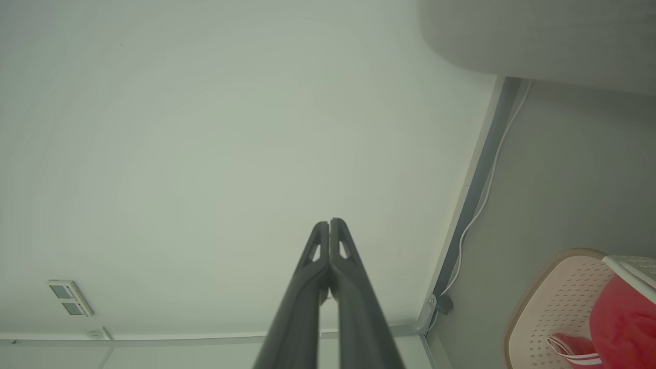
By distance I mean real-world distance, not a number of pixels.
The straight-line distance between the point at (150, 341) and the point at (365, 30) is 1.30 meters.
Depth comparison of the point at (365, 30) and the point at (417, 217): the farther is the point at (417, 217).
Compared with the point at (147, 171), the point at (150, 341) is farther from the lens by 0.33 meters.
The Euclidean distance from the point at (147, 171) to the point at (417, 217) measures 0.78 meters.
